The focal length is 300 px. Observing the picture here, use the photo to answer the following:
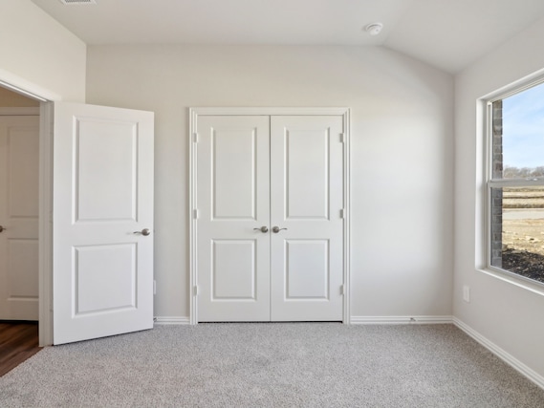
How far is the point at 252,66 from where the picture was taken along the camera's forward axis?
9.36 ft

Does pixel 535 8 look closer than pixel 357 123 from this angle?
Yes

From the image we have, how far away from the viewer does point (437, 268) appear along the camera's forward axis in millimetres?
2825

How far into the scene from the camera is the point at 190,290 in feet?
9.41

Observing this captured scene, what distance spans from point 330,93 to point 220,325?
7.93ft

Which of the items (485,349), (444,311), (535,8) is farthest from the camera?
(444,311)

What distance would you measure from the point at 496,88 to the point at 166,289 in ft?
10.8

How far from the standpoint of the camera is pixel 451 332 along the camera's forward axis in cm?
260

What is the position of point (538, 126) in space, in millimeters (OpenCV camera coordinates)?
(1846, -536, 2012)

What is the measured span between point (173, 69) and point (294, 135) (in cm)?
131

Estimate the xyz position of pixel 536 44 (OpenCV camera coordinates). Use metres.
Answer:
(1.74, -1.05, 1.91)

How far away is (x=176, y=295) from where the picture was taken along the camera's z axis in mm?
2882

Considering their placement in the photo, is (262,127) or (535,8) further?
(262,127)

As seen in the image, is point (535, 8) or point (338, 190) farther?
point (338, 190)

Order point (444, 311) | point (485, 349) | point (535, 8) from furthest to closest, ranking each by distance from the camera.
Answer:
point (444, 311), point (485, 349), point (535, 8)

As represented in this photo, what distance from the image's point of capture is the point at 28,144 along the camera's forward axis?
299 centimetres

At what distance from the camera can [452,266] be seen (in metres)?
2.82

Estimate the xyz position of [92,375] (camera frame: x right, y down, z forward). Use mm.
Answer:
(-1206, 1158, 2070)

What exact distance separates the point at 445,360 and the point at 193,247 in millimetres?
2246

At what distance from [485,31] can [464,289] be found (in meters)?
2.11

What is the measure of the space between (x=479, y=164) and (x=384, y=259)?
1154mm

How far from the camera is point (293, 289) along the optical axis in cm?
285

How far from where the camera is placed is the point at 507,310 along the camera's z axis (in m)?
2.16
